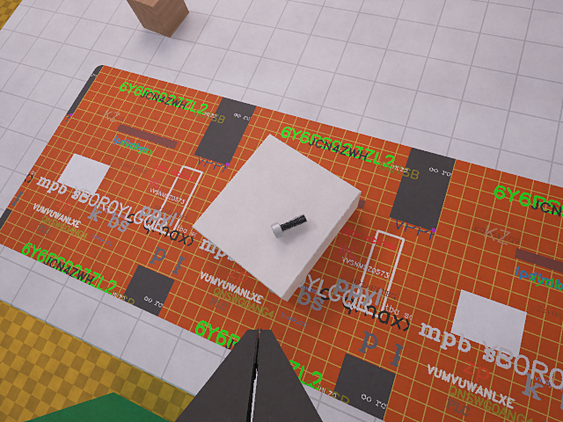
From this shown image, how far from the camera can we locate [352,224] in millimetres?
315

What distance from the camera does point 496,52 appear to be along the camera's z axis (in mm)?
353

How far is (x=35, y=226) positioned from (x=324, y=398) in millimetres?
339

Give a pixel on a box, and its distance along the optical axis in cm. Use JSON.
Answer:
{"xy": [280, 200], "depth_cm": 28.6}

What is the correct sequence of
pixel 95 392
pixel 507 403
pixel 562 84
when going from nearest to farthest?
pixel 507 403 < pixel 562 84 < pixel 95 392

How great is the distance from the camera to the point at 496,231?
0.970ft

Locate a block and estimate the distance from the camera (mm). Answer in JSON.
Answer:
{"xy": [160, 14], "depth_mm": 391}

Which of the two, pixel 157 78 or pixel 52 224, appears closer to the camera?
pixel 52 224

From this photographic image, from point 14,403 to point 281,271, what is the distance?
1.317m

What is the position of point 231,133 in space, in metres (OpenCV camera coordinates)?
(-0.054, -0.084, 0.363)

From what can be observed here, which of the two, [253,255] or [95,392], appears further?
[95,392]

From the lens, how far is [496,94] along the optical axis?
1.108 feet

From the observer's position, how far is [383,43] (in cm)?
37.5

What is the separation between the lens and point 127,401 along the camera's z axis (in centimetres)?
103.0

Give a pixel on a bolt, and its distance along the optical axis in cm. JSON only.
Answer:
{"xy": [287, 225], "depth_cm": 26.9}

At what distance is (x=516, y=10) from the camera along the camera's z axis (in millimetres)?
366

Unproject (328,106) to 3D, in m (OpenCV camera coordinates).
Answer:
(0.050, -0.112, 0.359)

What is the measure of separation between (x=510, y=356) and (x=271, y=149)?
0.258 metres

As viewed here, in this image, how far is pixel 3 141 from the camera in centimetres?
40.3

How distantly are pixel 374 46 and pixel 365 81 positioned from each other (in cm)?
4.8
